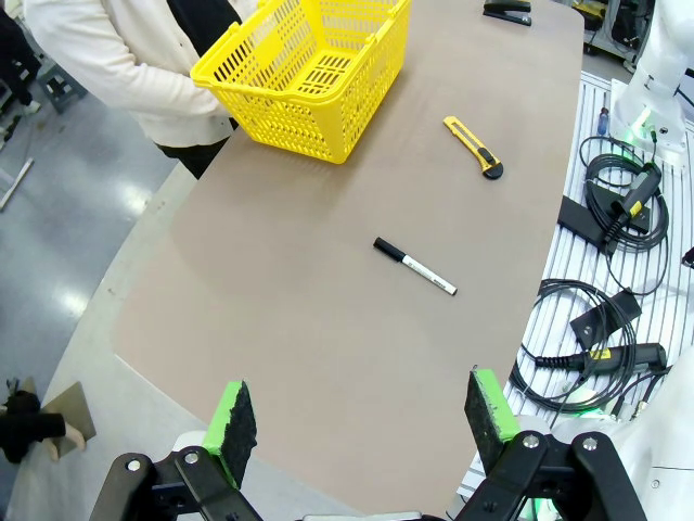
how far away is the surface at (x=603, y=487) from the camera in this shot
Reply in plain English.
From the viewpoint of this photo, the surface at (x=603, y=487) is 2.7 in away.

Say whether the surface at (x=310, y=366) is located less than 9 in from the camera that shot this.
No.

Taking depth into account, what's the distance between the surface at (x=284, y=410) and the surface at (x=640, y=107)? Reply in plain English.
The real-world distance between the surface at (x=284, y=410) and the surface at (x=640, y=107) is approximately 37.6 in.

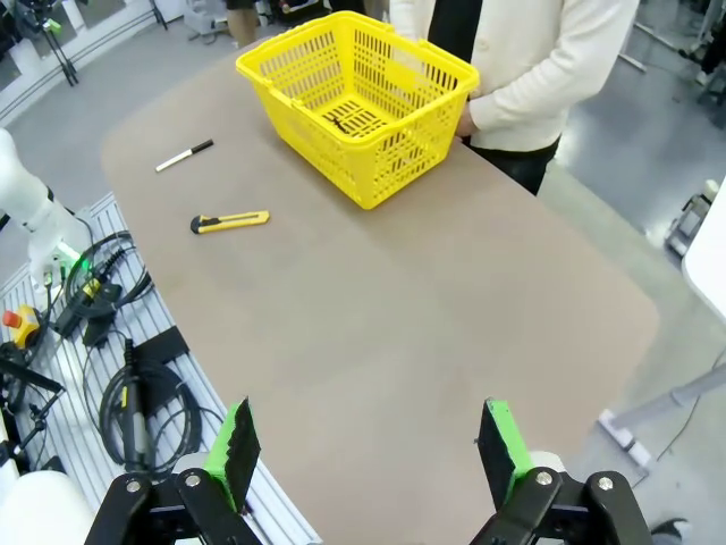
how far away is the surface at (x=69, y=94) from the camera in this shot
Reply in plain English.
From the viewpoint of this photo, the surface at (x=69, y=94) is 109.1 in away.

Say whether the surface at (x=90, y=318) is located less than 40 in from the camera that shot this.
Yes.

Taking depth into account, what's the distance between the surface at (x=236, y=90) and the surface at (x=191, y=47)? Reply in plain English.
The real-world distance between the surface at (x=236, y=90) and the surface at (x=191, y=47) is approximately 103.2 in.

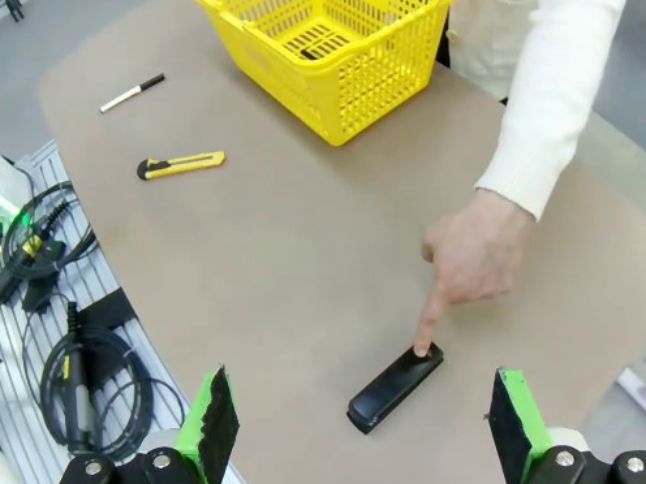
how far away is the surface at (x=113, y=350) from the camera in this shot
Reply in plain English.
From the viewpoint of this photo, the surface at (x=113, y=350) is 27.9 in away.

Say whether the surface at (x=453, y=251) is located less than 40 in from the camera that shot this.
Yes.

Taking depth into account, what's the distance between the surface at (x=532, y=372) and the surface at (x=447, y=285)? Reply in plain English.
The real-world distance between the surface at (x=532, y=372) and the surface at (x=447, y=285) is approximately 6.4 in.

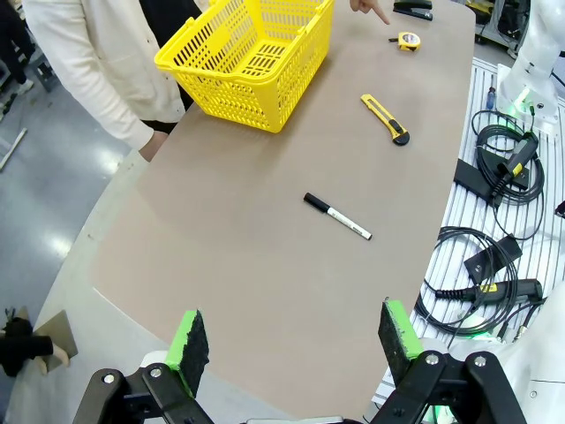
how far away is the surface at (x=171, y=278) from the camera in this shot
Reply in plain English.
From the viewpoint of this photo, the surface at (x=171, y=278) is 21.7 in away.

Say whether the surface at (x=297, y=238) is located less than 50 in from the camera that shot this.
Yes.

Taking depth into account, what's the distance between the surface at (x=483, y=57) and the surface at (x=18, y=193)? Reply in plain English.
The real-world distance between the surface at (x=483, y=57) and the surface at (x=18, y=193) is approximately 147.3 in.

